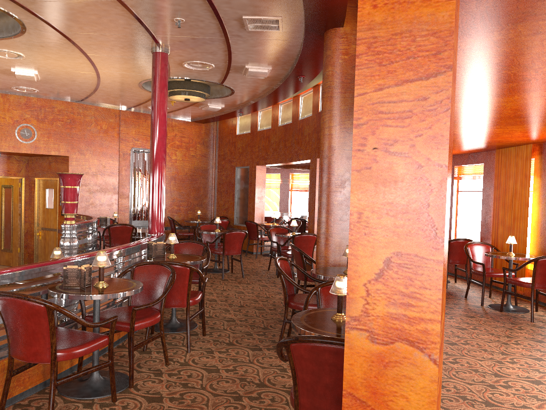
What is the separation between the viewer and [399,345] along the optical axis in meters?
1.34

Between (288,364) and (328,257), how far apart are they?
1.39 metres

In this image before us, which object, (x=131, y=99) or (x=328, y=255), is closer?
(x=328, y=255)

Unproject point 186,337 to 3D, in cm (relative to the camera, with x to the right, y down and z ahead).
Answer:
(-84, 122, 460)

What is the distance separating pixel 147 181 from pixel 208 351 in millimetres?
7588

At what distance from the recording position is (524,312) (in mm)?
6043

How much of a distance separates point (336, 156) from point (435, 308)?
3.73 meters

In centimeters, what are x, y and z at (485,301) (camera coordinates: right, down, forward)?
(299, 127, 665)

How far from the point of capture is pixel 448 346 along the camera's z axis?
15.0 feet

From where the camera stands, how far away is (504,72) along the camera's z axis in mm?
3066

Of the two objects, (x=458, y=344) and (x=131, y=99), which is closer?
(x=458, y=344)

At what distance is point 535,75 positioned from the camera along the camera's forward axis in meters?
3.09

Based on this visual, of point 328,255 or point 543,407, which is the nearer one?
point 543,407

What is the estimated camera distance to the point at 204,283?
4373 mm

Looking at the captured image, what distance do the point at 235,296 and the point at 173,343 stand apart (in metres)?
2.10

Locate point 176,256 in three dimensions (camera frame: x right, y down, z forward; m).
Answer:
(-1.02, 0.47, 4.96)

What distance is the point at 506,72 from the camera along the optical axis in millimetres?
3052

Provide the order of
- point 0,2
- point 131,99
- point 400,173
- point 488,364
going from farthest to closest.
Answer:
1. point 131,99
2. point 0,2
3. point 488,364
4. point 400,173

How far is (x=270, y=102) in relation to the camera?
29.5 feet

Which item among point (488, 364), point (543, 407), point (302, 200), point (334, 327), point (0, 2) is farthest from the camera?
point (302, 200)

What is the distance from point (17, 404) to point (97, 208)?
7.56 m

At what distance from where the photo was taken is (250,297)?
6.42 m

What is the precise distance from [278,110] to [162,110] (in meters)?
4.37
